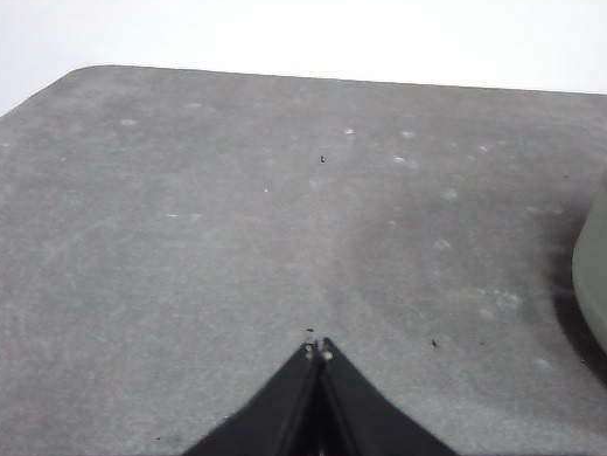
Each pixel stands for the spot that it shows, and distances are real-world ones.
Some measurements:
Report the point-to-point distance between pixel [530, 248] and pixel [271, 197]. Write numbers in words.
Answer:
twenty-one centimetres
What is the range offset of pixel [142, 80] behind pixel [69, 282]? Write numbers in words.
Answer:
thirty-eight centimetres
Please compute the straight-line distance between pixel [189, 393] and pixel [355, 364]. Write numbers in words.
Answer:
nine centimetres
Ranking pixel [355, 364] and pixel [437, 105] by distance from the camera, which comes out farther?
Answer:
pixel [437, 105]
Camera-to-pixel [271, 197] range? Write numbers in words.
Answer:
forty-five centimetres
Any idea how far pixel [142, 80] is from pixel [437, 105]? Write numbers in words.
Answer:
thirty-nine centimetres
